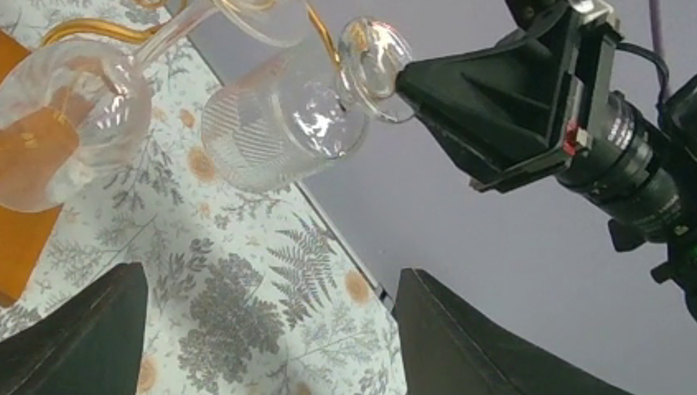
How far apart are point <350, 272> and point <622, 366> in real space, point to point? 0.348 m or so.
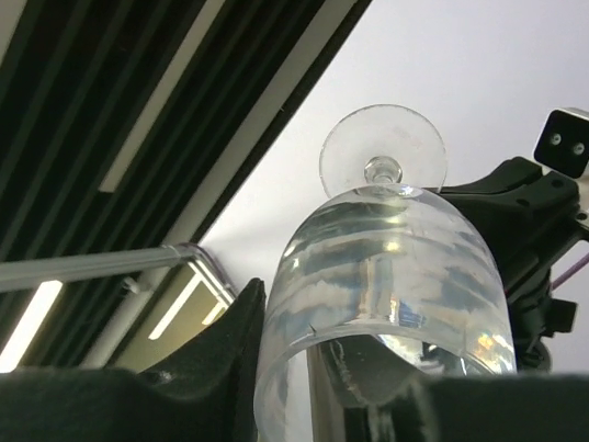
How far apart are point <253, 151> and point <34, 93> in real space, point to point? 1.235 m or so.
